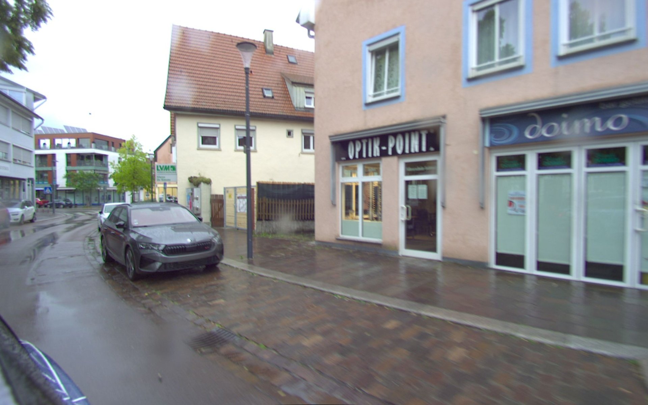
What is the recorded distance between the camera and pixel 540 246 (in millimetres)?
6047

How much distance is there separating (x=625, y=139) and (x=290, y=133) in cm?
1672

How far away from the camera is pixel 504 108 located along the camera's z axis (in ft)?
19.9

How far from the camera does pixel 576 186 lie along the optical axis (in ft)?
18.4

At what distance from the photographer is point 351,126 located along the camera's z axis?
885 cm

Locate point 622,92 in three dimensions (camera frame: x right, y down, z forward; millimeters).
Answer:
(4573, -1586, 5070)

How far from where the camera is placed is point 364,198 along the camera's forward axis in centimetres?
1022

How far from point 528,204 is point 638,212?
1467 millimetres

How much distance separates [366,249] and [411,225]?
1.31m

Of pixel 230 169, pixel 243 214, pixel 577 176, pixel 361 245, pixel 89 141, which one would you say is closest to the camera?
pixel 577 176

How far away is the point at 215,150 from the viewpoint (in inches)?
685

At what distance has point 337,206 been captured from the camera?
30.2ft

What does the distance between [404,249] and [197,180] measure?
11837 mm

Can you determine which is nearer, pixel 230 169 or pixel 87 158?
pixel 230 169

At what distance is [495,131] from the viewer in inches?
249

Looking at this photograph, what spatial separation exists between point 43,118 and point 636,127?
41658 millimetres

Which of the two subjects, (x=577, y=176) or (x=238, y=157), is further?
(x=238, y=157)

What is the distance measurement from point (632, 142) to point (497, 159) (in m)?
1.91

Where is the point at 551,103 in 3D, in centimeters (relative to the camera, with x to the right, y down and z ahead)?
(392, -161, 568)

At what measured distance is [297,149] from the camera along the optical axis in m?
18.8

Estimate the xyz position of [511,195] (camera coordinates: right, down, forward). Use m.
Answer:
(3.64, -0.11, 6.35)

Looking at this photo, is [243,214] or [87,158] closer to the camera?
[243,214]

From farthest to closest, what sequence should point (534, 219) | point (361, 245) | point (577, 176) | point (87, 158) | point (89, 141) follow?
point (89, 141) > point (87, 158) > point (361, 245) > point (534, 219) > point (577, 176)
